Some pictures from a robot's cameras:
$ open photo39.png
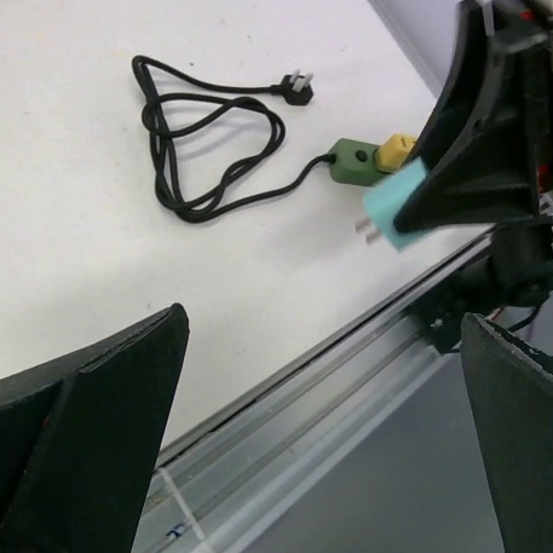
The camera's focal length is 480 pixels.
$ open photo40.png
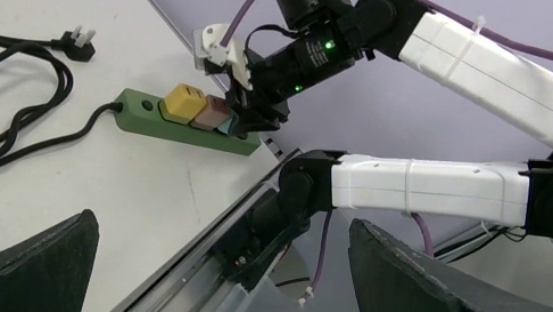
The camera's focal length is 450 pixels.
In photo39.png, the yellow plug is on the right.
